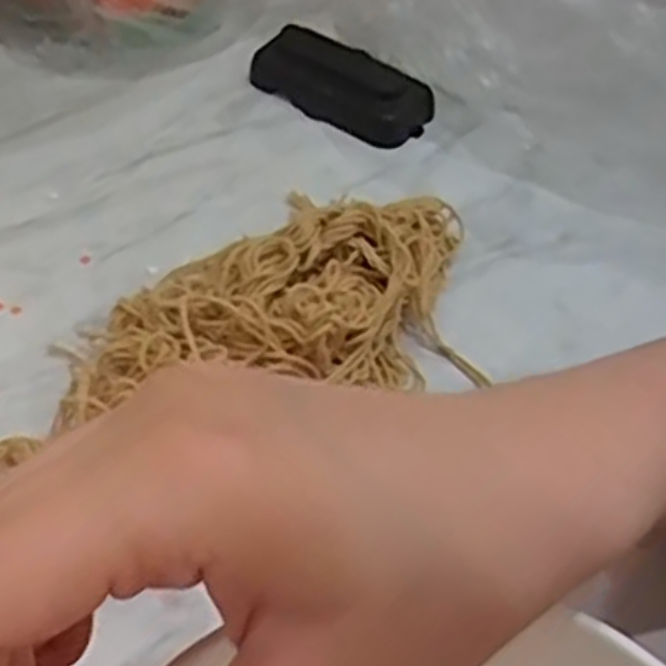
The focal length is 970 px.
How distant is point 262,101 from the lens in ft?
1.831

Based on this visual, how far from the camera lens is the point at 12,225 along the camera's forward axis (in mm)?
490

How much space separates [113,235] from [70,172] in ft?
0.172

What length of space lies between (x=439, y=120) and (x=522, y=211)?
0.262 ft

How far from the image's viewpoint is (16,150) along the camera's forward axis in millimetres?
523

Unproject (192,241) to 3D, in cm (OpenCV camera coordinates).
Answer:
(-7.0, -4.6, 48.5)

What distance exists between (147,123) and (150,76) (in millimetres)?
45

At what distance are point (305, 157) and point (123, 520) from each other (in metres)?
0.401

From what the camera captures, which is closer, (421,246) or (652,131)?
(421,246)

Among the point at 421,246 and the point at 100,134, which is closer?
the point at 421,246

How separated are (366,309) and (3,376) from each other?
16.3 centimetres

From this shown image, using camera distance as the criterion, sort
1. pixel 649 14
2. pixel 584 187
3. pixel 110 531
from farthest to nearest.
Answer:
1. pixel 584 187
2. pixel 649 14
3. pixel 110 531

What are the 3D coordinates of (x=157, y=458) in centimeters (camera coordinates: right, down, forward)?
(-2.8, 2.0, 15.6)

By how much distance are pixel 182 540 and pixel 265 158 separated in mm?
401

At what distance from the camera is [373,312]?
1.338ft

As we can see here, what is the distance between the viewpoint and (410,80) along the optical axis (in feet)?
1.796

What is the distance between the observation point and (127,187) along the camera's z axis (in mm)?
504

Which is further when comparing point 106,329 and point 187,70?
point 187,70

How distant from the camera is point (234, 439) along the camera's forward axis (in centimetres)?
16.0

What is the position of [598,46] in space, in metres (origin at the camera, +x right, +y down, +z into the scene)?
(0.140, -0.151, 0.500)

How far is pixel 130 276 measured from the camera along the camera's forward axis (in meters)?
0.472

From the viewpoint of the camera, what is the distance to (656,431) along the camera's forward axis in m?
0.240

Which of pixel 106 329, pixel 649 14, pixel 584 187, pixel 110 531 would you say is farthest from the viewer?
pixel 584 187
